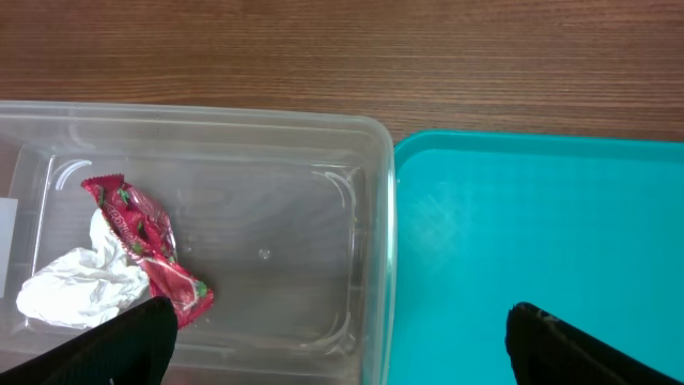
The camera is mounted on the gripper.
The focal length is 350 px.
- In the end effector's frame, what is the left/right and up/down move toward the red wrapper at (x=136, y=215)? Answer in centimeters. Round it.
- Left 16 cm, then down 6 cm.
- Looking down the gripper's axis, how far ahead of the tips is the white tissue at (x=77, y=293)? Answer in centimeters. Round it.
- About 12 cm.
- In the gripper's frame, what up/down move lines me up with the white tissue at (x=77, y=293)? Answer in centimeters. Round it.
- Down 10 cm.
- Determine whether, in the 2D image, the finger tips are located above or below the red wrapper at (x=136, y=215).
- Below.
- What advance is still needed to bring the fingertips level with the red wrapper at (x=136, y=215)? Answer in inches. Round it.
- About 6 in.
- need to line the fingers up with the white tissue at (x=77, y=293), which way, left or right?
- Left.
